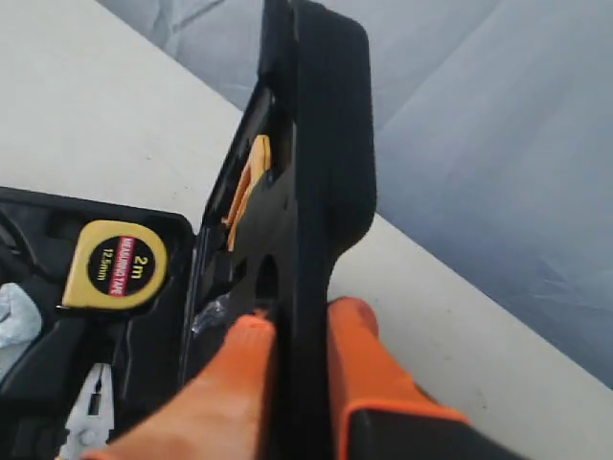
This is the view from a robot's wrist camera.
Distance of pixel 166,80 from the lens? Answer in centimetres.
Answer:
39.8cm
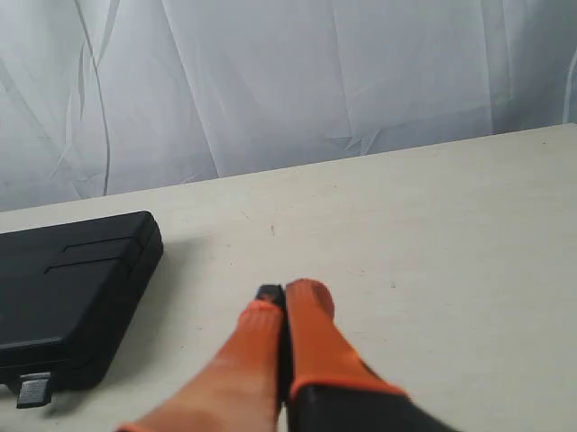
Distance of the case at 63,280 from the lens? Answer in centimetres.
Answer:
43.0cm
